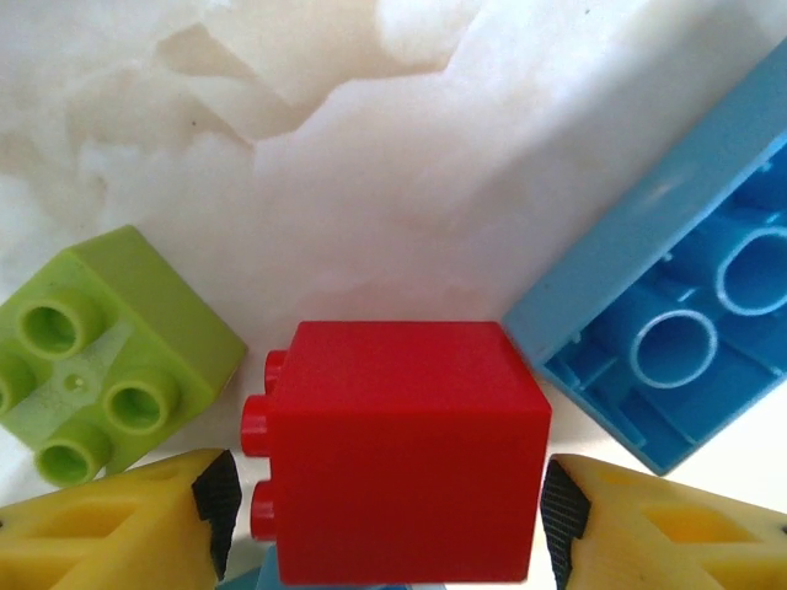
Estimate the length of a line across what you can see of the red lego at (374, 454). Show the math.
Physical size ≈ 4.3 cm
Edges: (246, 454), (545, 454)
Size in pixels = 545 - 246 = 299 px
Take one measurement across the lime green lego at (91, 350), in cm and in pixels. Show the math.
Physical size ≈ 3.1 cm
Edges: (29, 280), (166, 436)
Size in pixels = √((166 - 29)² + (436 - 280)²) = 208 px
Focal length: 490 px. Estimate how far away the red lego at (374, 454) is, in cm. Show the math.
Depth = focal length · physical size / size in pixels = 490 · 4.3 / 299 = 7.0 cm
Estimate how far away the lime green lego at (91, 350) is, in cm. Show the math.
Depth = focal length · physical size / size in pixels = 490 · 3.1 / 208 = 7.3 cm
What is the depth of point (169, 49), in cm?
7.7
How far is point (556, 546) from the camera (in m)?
0.09
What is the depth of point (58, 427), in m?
0.08
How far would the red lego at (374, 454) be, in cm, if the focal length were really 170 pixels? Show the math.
Depth = focal length · physical size / size in pixels = 170 · 4.3 / 299 = 2.4 cm
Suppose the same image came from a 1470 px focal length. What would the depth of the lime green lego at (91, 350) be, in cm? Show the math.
Depth = focal length · physical size / size in pixels = 1470 · 3.1 / 208 = 21.9 cm
